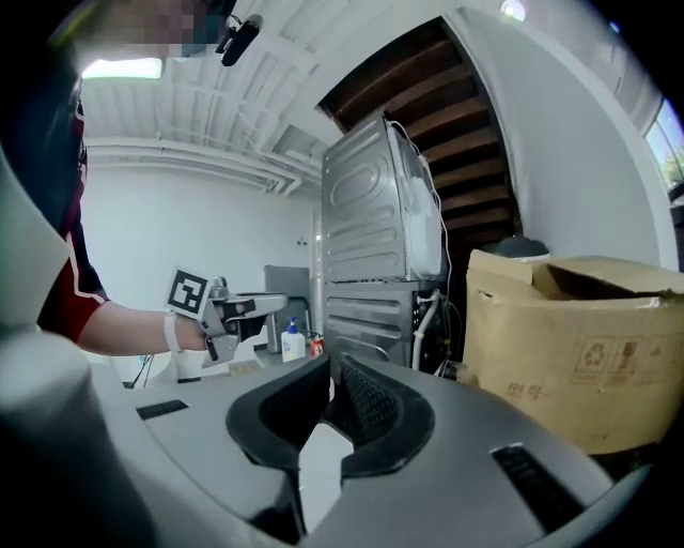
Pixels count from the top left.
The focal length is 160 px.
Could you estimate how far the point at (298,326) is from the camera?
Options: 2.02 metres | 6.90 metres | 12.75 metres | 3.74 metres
2.02 metres
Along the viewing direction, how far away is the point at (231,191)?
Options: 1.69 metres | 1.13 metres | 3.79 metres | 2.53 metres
1.69 metres
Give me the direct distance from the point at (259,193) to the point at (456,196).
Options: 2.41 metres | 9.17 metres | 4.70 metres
2.41 metres
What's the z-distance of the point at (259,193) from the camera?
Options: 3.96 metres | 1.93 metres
1.93 metres
